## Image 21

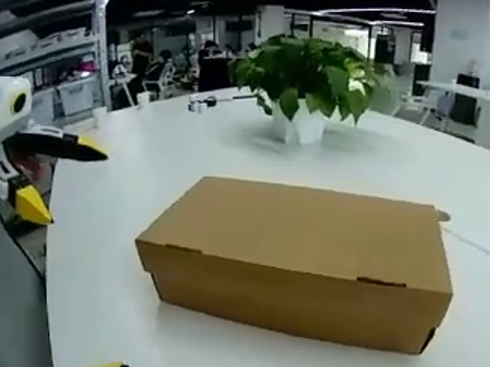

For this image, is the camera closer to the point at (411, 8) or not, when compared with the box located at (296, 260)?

nope

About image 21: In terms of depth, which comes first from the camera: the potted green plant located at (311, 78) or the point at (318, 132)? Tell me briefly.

The potted green plant located at (311, 78) is the nearer one.

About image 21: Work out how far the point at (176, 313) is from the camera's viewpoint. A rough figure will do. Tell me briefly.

It's 328 millimetres away.

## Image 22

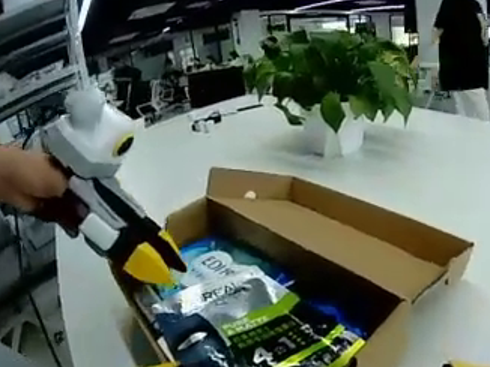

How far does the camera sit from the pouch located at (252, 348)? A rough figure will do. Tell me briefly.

It's roughly 206 millimetres from the lens.

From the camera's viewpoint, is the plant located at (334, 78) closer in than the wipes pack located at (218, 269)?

nope

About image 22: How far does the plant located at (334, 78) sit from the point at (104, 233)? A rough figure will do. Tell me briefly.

The distance is about 505 millimetres.

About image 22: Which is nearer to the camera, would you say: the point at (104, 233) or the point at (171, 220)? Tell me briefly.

The point at (104, 233).

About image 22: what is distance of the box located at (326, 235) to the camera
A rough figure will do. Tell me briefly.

Close to 353 millimetres.

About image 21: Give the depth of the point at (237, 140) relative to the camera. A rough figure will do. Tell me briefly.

I'd estimate 902 millimetres.

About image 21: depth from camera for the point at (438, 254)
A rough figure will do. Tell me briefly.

240 millimetres from the camera.

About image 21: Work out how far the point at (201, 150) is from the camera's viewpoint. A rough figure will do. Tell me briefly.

Around 841 millimetres.

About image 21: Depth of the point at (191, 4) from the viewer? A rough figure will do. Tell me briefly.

6147 millimetres or so.

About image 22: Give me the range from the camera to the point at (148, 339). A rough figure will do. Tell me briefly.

Approximately 325 millimetres.

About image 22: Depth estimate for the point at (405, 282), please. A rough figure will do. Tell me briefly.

It's roughly 234 millimetres from the lens.

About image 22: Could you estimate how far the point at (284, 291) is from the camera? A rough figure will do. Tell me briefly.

Estimated at 272 millimetres.

